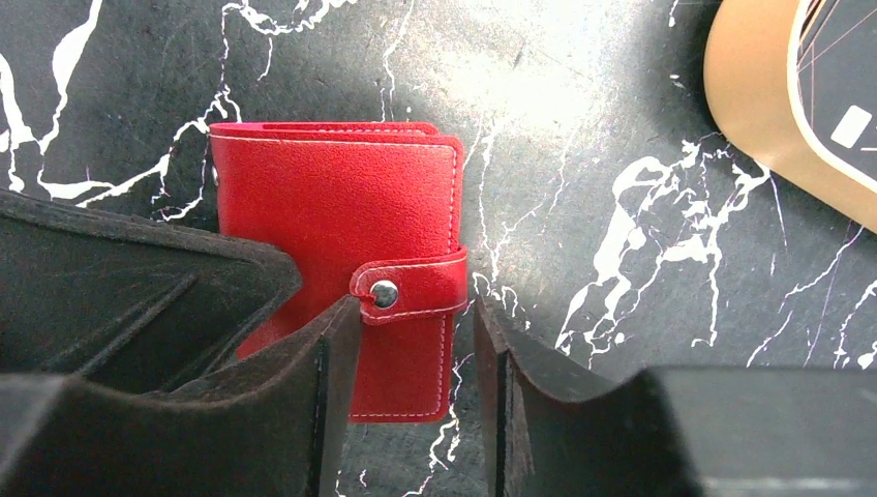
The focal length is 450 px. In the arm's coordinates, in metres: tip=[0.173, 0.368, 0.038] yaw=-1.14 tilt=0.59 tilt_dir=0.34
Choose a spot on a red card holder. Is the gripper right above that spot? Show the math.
Red card holder: pixel (339, 191)
Going straight down, the gripper lands at: (415, 304)
Error right in the image ≈ -0.023 m
Error up in the image ≈ 0.038 m
Image right, in the arm's axes = (cos(yaw), sin(yaw)) = (cos(-1.14), sin(-1.14)) = (0.418, -0.909)
Image up, in the arm's axes = (-sin(yaw), cos(yaw)) = (0.909, 0.418)
Move = error right × image right + error up × image up = -0.023 × (0.418, -0.909) + 0.038 × (0.909, 0.418) = (0.025, 0.037) m
Goal = tip + move = (0.173, 0.368) + (0.025, 0.037) = (0.198, 0.405) m
Distance to move = √(0.025² + 0.037²) = 0.045 m
Lined up (within 0.02 m)? 0.045 ≥ 0.02, so no
